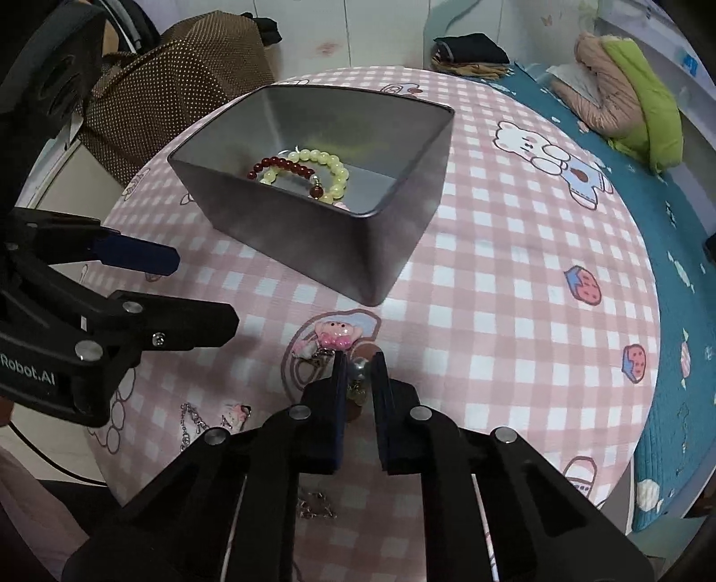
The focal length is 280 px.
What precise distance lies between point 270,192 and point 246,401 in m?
0.10

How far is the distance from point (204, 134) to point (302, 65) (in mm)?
1318

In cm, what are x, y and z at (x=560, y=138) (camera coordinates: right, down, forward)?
(22.1, -16.7, 20.6)

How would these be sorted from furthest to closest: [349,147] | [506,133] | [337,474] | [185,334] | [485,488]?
[506,133] > [349,147] > [337,474] > [185,334] > [485,488]

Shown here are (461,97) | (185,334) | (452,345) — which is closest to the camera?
(185,334)

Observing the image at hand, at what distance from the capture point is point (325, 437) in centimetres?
7.1

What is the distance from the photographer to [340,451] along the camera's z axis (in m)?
0.07

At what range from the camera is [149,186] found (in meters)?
0.23

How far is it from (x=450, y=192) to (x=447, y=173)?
2.1 cm

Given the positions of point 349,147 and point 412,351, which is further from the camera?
point 349,147

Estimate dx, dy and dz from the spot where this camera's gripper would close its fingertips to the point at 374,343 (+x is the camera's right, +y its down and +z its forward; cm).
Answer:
(0.7, -1.1, 0.4)

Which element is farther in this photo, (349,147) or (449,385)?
(349,147)

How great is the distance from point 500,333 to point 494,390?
0.097ft

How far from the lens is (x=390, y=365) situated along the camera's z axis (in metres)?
0.13

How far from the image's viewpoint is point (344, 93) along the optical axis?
0.14 meters

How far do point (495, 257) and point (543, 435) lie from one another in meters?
0.10

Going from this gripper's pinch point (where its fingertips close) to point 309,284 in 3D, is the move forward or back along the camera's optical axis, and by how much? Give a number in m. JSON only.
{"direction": "forward", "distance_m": 0.022}

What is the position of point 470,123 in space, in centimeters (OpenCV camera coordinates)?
(11.0, -16.4, 21.7)

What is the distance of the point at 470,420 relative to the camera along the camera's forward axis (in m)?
0.11

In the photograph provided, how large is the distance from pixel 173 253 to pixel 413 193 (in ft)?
0.47

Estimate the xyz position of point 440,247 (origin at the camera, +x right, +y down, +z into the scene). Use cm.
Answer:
(4.8, -2.6, 15.5)

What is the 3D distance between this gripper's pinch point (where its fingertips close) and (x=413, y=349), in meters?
0.03

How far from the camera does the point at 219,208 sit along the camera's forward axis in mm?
143

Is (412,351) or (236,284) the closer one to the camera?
(412,351)

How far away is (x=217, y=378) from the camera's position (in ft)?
0.43

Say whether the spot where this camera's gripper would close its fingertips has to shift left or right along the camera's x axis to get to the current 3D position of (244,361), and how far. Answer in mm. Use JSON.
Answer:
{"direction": "left", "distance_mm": 61}

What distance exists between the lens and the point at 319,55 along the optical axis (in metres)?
0.96
